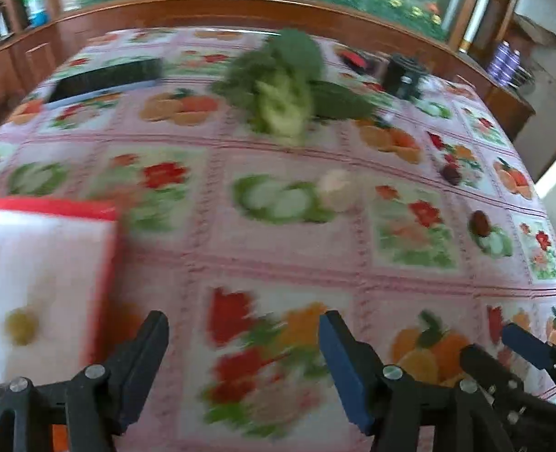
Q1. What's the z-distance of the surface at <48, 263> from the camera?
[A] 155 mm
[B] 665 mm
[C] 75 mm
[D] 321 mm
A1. A

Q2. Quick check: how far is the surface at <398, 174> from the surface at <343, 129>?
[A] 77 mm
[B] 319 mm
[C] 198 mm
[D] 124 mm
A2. A

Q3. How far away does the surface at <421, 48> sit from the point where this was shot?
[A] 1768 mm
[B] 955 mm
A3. B

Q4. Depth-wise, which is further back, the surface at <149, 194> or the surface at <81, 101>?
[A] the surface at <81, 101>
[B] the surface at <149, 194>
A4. A

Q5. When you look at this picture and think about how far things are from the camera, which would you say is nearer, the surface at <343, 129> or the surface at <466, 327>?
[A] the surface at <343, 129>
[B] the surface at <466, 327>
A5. B

